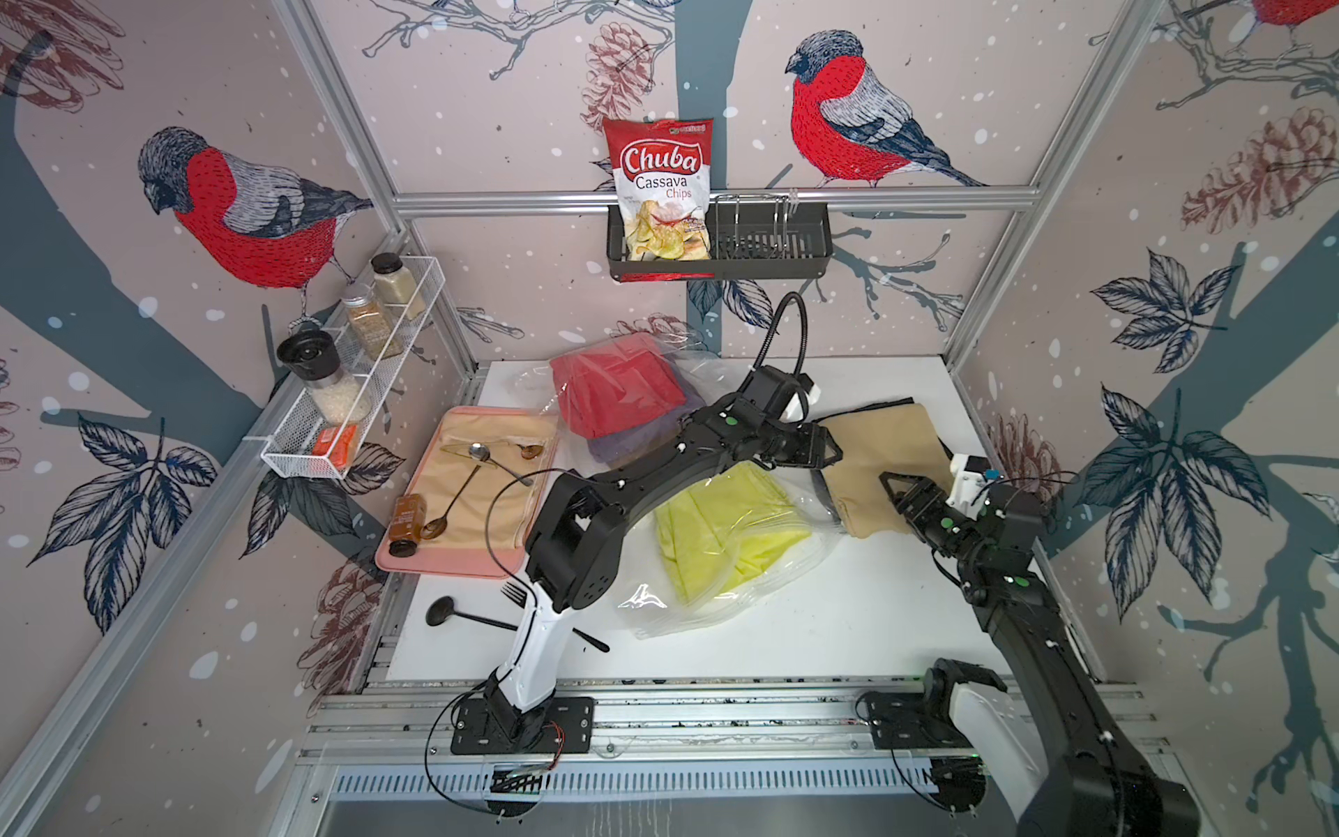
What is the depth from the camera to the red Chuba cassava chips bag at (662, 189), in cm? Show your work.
Edges: (616, 189), (708, 189)
True size: about 15.7 cm
Size in the image = 708 - 616 = 92 px
Focal length: about 510 px
Depth = focal length * true size / size in the image = 510 * 15.7 / 92 = 87.0 cm
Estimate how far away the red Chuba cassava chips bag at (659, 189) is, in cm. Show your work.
Edges: (659, 118), (659, 260)
True size: about 23.0 cm
Size in the image = 260 - 118 = 142 px
Depth = focal length * true size / size in the image = 510 * 23.0 / 142 = 82.6 cm
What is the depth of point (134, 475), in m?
0.526
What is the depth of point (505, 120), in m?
0.865
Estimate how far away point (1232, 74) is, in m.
0.625
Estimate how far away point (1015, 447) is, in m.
1.053
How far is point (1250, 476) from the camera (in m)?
0.618
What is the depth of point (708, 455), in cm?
61.7
